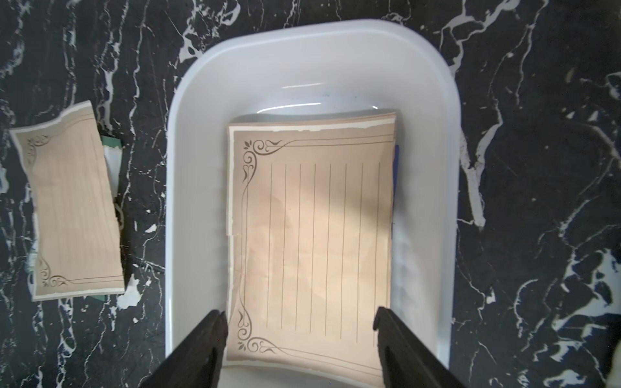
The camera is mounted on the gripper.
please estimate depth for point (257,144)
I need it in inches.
6.8 in.

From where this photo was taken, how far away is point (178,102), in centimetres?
Point (178,102) sits about 13.0 cm away.

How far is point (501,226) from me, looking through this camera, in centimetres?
It's about 15.4 cm away.

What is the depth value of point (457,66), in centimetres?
Roughly 15.8 cm.

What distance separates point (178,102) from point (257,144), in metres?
0.060 m or so.

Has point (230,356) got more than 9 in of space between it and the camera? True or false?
false

